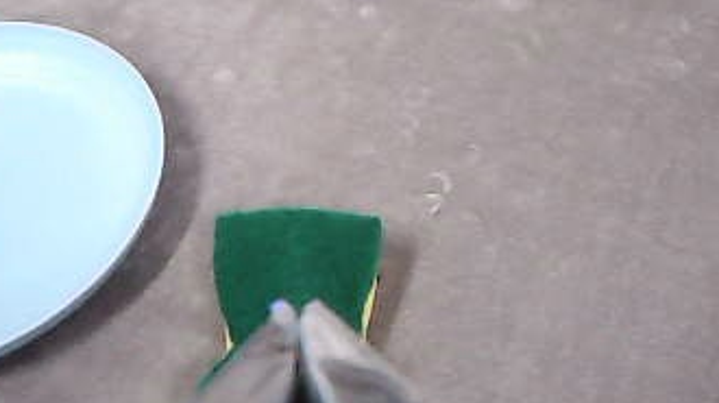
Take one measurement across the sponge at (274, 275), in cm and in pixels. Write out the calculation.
Real size ≈ 6.3 cm
Edges: (217, 281), (378, 265)
Apparent size = √((378 - 217)² + (281 - 265)²) = 162 px
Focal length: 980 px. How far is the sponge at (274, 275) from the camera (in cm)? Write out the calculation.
Depth = focal length × real size / apparent size = 980 × 6.3 / 162 = 38.1 cm
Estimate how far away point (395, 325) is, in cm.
39.1
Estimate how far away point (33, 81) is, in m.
0.490
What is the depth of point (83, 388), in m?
0.386
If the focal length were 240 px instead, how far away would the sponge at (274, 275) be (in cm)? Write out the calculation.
Depth = focal length × real size / apparent size = 240 × 6.3 / 162 = 9.3 cm
